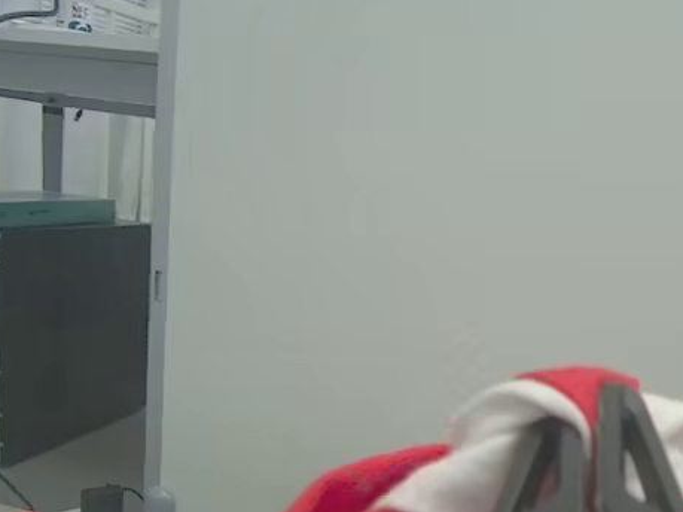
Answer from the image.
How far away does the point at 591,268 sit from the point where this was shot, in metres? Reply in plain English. From where the picture was taken, the point at 591,268 is about 0.654 metres away.
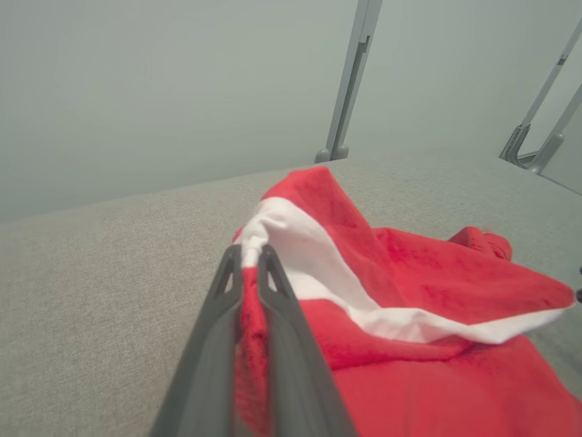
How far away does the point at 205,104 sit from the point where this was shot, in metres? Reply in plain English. From where the picture was taken, the point at 205,104 is about 0.590 metres away.
